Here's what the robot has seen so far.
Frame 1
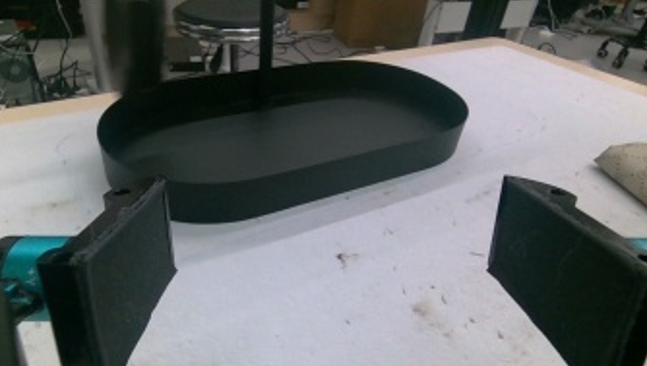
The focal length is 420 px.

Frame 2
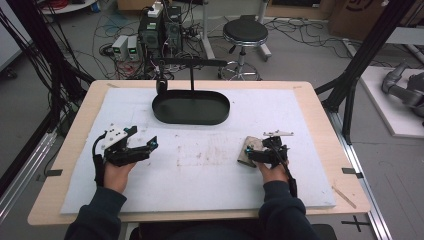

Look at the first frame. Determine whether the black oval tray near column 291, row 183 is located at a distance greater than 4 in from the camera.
Yes
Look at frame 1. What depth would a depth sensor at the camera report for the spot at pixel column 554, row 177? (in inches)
14 in
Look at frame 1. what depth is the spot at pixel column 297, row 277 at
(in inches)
9 in
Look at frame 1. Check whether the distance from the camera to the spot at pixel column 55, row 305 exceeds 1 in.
Yes
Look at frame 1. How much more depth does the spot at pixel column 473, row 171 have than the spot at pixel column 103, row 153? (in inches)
3 in
